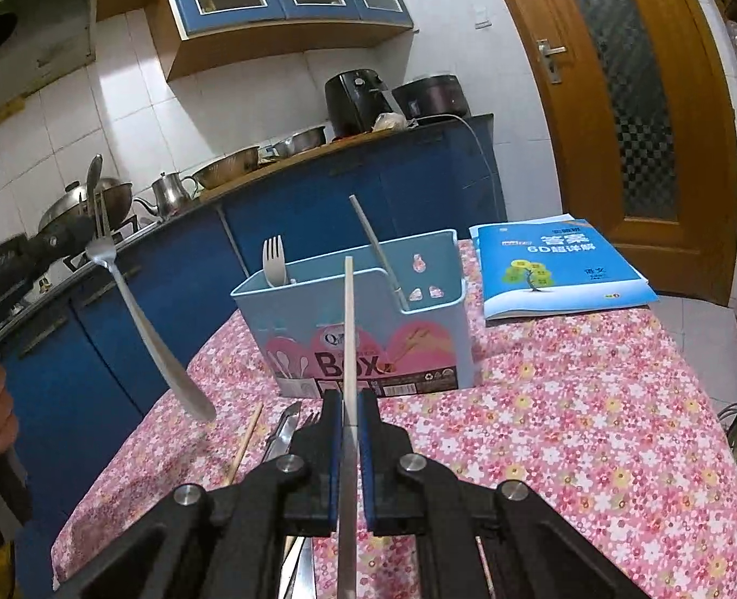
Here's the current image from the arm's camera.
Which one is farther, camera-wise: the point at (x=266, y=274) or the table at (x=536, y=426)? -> the point at (x=266, y=274)
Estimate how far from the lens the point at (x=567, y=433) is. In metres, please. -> 0.176 m
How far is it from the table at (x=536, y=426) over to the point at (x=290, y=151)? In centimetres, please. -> 111.3 cm
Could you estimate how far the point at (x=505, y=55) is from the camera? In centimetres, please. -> 103.9 cm
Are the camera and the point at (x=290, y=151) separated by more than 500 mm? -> yes
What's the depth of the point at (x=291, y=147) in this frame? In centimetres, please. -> 104.5 cm
